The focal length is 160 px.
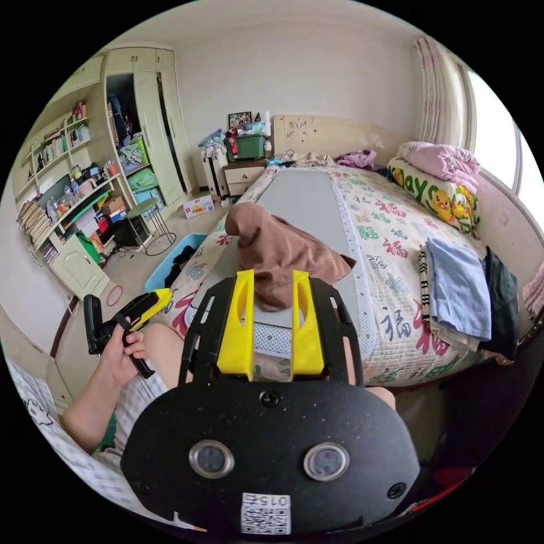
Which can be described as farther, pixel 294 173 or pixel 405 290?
pixel 294 173

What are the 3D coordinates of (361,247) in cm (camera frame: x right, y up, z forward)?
(37.7, 11.7, 61.3)

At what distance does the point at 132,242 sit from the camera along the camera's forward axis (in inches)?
64.57

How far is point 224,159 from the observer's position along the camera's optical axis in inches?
73.52

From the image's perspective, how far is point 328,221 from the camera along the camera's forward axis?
73.7cm

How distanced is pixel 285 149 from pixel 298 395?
2.68 metres

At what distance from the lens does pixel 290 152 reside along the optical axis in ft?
5.63

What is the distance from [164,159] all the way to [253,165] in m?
1.43

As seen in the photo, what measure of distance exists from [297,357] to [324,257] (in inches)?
17.99

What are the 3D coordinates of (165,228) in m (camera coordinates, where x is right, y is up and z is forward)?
(-1.566, 0.675, 1.970)

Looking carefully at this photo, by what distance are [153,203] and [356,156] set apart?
8.247ft

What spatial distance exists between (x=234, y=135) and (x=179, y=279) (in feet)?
7.31

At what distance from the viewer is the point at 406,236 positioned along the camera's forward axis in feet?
2.14

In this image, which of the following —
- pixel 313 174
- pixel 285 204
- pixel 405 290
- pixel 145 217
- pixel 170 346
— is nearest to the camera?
pixel 170 346

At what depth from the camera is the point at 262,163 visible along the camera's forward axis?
1.78 m

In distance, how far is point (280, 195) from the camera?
39.13 inches

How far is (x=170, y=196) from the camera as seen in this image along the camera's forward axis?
6.888ft

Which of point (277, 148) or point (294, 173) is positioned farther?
point (277, 148)

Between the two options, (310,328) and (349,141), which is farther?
(349,141)

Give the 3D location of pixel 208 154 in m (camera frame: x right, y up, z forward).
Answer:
(-0.889, 1.649, 1.726)

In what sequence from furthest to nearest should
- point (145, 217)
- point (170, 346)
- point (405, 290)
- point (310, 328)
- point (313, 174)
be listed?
point (145, 217)
point (313, 174)
point (405, 290)
point (170, 346)
point (310, 328)

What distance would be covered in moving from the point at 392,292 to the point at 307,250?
1.098 ft

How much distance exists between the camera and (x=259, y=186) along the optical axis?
1194 mm
